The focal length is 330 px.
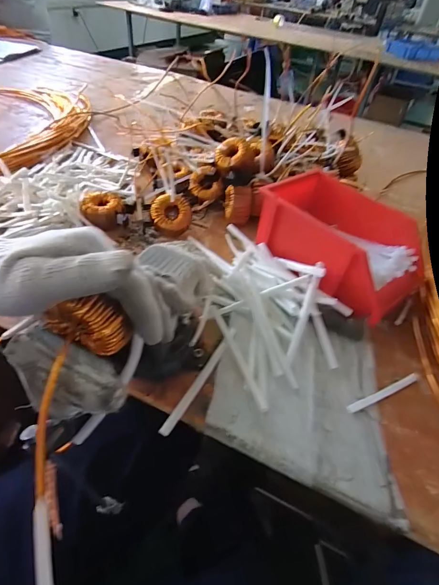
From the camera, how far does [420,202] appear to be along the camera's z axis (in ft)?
2.93

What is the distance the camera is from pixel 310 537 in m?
1.03

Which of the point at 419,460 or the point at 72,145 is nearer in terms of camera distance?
the point at 419,460

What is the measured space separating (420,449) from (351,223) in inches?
12.98

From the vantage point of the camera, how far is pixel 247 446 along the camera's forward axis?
14.15 inches

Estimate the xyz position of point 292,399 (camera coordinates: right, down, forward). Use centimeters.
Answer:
(8.8, 12.8, 39.6)

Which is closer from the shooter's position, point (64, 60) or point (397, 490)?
point (397, 490)

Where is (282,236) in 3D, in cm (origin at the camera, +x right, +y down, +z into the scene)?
(10.0, -9.0, 52.9)

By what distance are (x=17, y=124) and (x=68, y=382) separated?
93.2 cm

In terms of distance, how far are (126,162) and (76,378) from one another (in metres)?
0.61

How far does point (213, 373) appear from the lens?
414 millimetres

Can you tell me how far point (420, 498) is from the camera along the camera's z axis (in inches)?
13.28

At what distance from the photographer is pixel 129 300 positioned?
0.26m

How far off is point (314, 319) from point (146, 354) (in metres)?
0.23

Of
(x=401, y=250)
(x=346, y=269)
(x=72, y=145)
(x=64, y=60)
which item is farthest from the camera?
(x=64, y=60)

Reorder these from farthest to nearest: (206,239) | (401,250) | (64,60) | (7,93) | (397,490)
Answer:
(64,60), (7,93), (206,239), (401,250), (397,490)

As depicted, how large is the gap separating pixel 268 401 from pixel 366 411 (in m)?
0.12

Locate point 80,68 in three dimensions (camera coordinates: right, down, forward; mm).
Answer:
(-585, -942, 1392)

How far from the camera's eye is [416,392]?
0.42m

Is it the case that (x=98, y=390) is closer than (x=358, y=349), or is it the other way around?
(x=98, y=390)

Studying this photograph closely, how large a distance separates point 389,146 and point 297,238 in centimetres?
75.4

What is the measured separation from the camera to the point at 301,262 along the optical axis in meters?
0.51

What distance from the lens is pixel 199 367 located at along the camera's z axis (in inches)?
16.42
